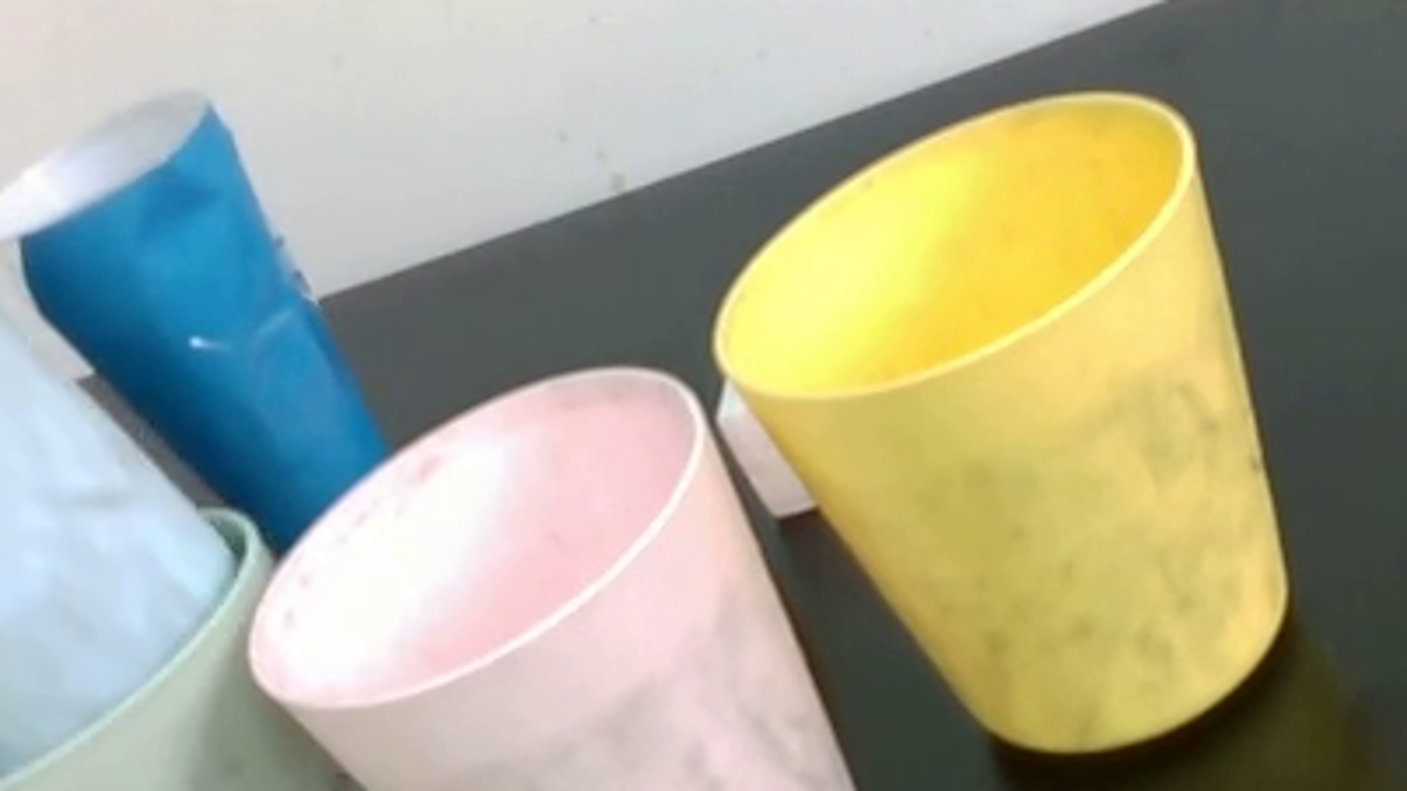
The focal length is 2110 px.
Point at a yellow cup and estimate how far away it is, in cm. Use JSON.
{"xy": [1041, 428], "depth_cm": 28.5}
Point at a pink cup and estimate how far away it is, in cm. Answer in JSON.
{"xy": [586, 691], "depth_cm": 27.9}
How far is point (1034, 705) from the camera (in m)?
0.328
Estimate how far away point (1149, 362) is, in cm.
28.7
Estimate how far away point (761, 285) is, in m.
0.336
